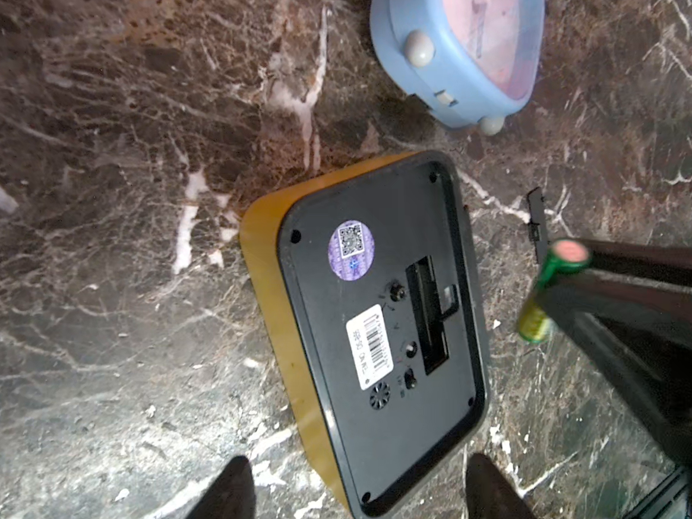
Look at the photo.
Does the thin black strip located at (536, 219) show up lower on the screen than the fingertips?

No.

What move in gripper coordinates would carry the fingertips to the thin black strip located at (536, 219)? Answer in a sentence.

The gripper should go 13.9 cm right, 3.1 cm down and 22.2 cm forward.

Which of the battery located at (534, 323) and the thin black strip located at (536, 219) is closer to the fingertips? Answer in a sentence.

The battery is nearest.

